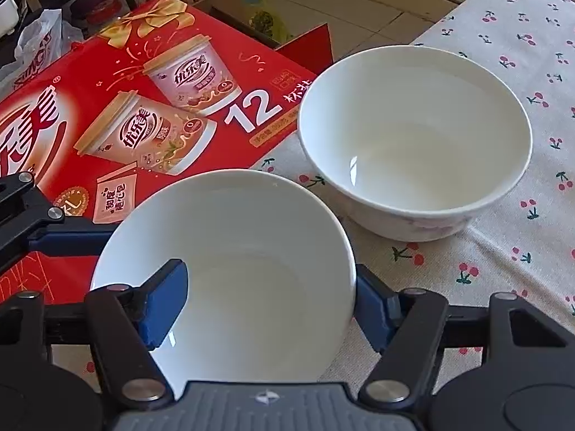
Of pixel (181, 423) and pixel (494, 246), pixel (494, 246) is lower.
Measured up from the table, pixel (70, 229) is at 6.1 cm.
